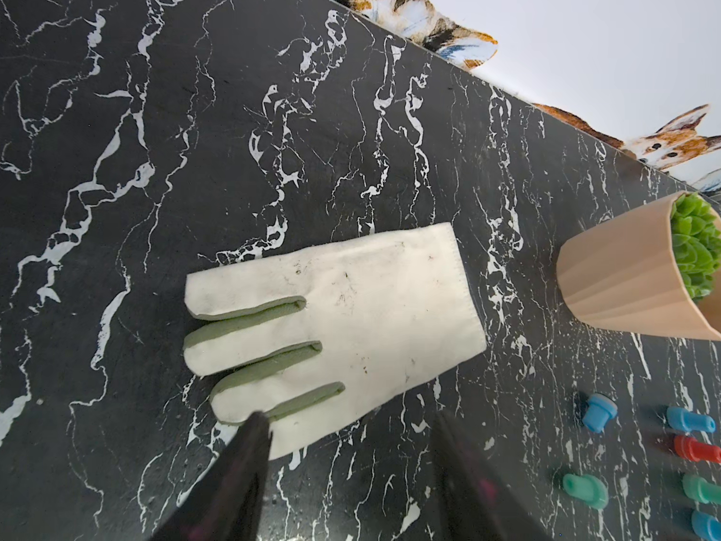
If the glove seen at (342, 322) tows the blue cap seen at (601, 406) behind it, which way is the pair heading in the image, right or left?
left
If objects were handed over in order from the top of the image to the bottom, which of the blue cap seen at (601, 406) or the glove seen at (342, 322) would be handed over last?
the blue cap
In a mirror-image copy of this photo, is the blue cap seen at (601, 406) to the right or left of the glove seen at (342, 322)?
left
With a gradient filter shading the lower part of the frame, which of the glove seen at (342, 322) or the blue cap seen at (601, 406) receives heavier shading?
the blue cap
